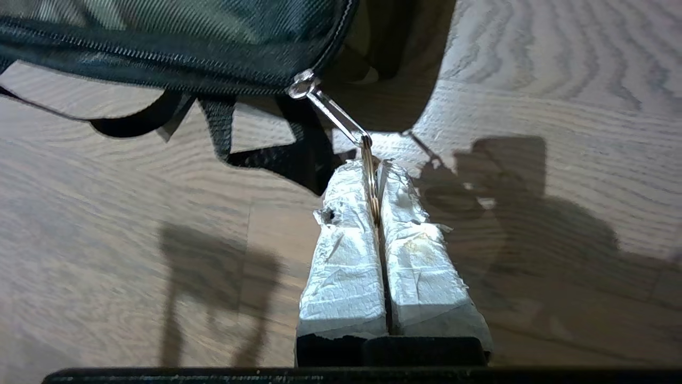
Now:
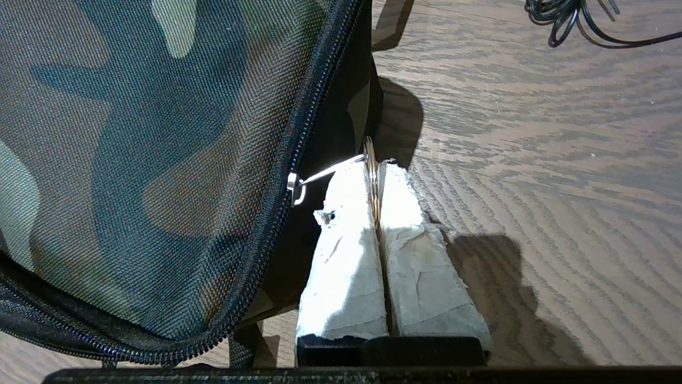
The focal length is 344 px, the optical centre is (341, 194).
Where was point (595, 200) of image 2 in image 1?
out of view
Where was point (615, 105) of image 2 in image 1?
out of view
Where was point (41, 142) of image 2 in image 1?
out of view
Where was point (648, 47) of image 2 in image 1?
out of view
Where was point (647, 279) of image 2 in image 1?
out of view
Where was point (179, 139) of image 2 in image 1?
out of view
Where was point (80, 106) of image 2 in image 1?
out of view
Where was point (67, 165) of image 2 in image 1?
out of view
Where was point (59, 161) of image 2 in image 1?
out of view
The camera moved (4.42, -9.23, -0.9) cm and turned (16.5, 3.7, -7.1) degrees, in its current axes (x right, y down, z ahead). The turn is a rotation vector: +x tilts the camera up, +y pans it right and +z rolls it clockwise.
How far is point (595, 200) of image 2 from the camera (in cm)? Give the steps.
In image 1: out of view, so can't triangulate
Depth by eye ≈ 26.0 cm
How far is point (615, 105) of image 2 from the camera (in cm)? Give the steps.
In image 1: out of view, so can't triangulate
Depth by eye ≈ 26.3 cm
